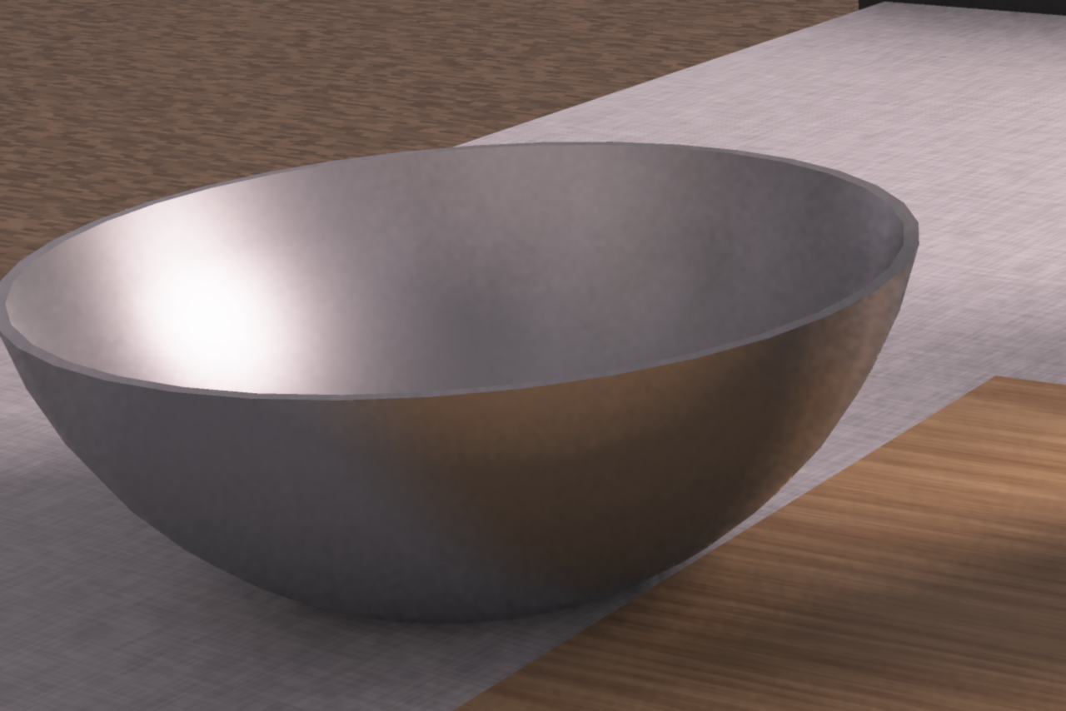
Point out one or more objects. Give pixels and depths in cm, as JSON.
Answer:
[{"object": "bowl", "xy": [455, 315], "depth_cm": 69.7}]

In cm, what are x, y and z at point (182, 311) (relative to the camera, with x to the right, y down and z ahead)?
(-7.7, -1.0, 67.3)

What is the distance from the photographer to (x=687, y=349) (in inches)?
26.63

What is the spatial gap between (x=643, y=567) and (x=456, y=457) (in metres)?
0.06

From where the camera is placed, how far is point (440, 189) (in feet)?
2.30

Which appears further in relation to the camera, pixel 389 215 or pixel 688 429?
pixel 389 215

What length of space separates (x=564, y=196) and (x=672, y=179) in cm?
2.6

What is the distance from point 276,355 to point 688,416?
0.16 m

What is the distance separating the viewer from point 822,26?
1123mm

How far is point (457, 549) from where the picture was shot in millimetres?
555

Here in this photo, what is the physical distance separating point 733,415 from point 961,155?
390 mm

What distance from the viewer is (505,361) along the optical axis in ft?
2.27

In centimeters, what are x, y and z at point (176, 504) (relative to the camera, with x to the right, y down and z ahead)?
(-6.6, 2.7, 56.7)

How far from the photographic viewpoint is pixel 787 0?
4.83 metres

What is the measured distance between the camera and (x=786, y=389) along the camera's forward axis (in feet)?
1.83

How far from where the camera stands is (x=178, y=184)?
3965 millimetres

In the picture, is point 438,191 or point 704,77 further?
point 704,77

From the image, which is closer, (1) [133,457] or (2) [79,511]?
(1) [133,457]
